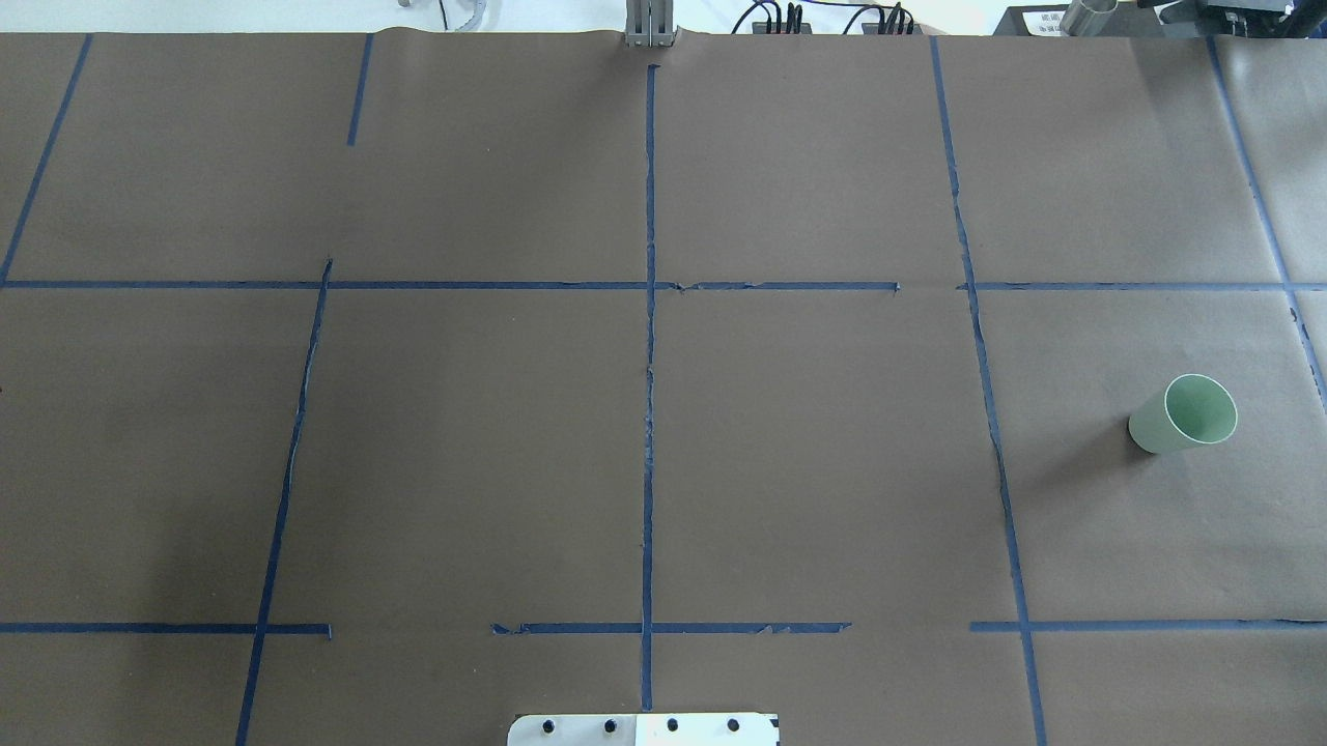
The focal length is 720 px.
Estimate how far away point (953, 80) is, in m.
1.02
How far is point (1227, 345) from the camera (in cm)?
87.4
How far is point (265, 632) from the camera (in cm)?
75.0
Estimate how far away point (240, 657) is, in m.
0.74
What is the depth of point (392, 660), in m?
0.74
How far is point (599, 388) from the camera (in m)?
0.85
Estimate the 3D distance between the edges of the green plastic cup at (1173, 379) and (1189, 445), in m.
0.07
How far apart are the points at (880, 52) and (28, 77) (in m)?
1.18
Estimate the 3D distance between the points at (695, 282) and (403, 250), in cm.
36.9
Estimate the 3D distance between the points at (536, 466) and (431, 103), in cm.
53.4
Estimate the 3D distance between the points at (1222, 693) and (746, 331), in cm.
61.9
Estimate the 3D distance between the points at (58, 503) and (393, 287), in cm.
42.3
